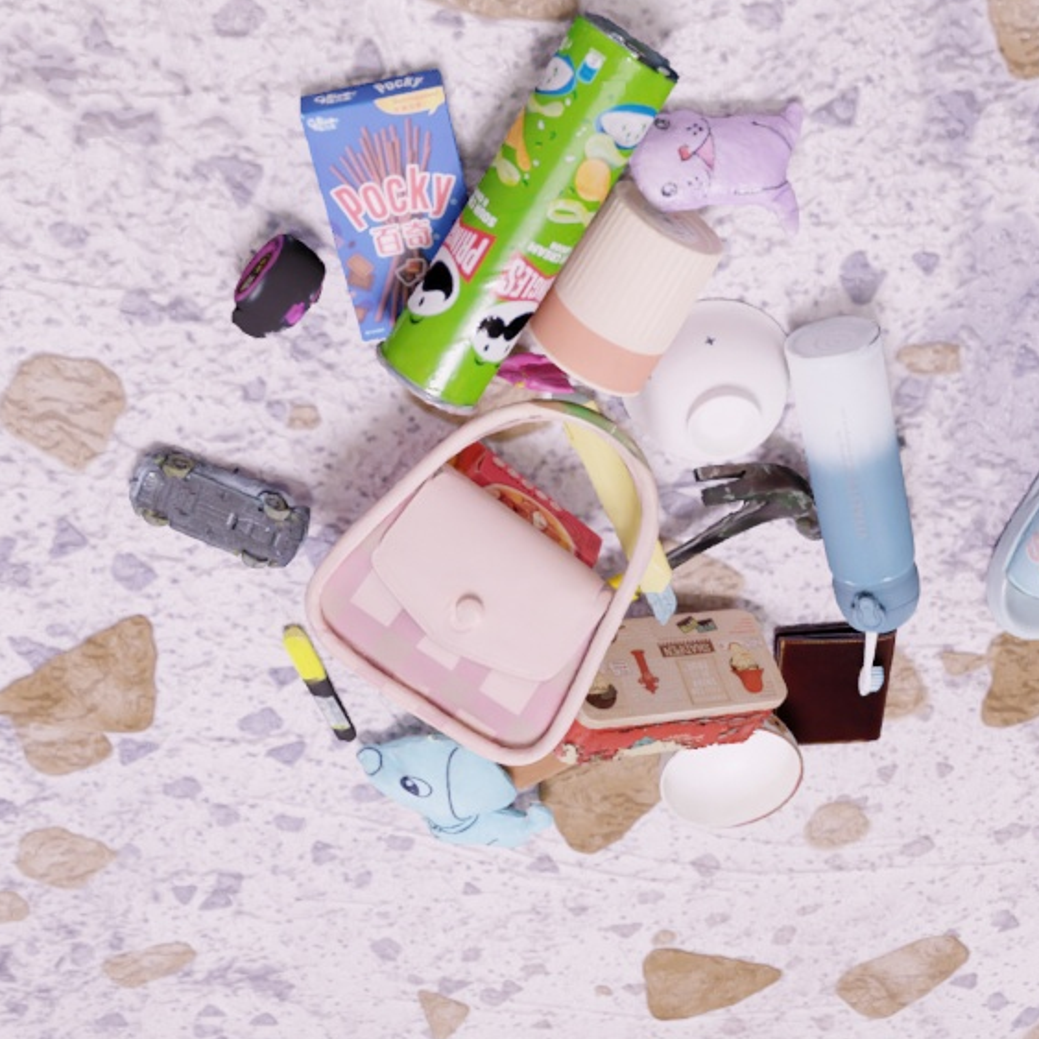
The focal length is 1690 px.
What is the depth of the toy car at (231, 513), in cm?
113.8
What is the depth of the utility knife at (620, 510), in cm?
113.7
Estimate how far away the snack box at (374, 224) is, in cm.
102.1
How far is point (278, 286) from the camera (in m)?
1.006
